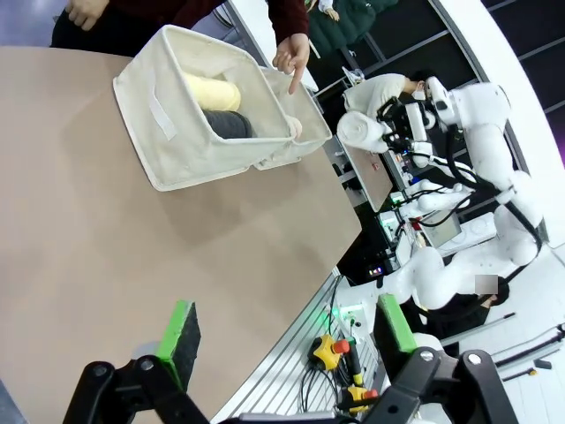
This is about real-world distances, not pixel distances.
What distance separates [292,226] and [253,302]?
26.7 cm

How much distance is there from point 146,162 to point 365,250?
75.73 inches

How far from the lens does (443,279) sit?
869 mm

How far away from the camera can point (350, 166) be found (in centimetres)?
217.8

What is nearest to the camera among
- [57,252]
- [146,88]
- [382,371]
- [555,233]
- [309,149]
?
[57,252]

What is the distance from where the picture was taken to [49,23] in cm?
121.8

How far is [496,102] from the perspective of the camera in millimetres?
545

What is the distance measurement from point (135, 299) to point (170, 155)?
0.204m

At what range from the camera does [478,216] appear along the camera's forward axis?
13.505ft

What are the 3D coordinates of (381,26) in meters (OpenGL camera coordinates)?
(1.514, 2.858, -4.068)

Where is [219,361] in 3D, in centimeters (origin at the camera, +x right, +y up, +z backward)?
(-8.8, -20.7, -42.1)

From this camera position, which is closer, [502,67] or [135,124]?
[135,124]

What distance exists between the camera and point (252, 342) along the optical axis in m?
0.495

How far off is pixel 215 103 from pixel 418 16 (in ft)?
15.572

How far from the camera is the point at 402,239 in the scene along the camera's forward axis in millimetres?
2410

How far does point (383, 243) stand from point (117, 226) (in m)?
1.932

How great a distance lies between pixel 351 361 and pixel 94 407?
39.65 inches

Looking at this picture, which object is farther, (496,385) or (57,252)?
(57,252)

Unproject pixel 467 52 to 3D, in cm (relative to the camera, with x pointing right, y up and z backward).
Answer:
(264.4, 233.4, -358.1)

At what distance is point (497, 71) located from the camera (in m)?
3.426

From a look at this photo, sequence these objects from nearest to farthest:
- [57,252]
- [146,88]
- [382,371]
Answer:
[57,252]
[146,88]
[382,371]

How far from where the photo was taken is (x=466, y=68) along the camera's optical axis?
3.739 meters

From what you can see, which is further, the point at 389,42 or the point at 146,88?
the point at 389,42
